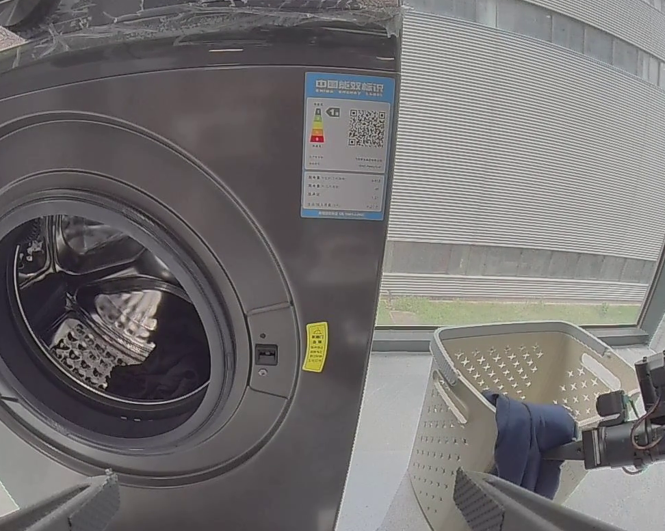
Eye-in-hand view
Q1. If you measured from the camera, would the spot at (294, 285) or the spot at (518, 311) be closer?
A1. That would be the spot at (294, 285).

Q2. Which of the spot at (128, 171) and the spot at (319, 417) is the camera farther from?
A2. Probably the spot at (319, 417).

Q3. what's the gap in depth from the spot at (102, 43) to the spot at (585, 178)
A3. by 93.6 centimetres

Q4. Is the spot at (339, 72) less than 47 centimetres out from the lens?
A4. yes

